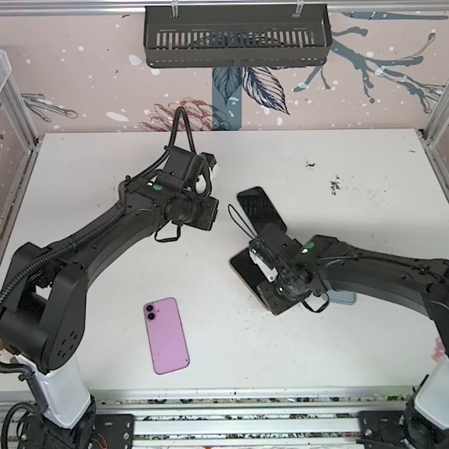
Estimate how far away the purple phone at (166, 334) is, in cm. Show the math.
Real span ~ 15.2 cm
Endpoints: (158, 297), (173, 372)
Span in pixels = sqrt((173 - 158)**2 + (372 - 297)**2) = 76 px
Focal length ~ 420 px
Distance from the camera = focal length * real span / span in pixels = 420 * 15.2 / 76 = 84.0 cm
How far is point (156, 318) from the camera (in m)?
0.890
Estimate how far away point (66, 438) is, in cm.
63.6
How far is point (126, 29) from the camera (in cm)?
102.5
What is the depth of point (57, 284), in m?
0.469
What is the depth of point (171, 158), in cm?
72.5
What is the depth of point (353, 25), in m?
1.023
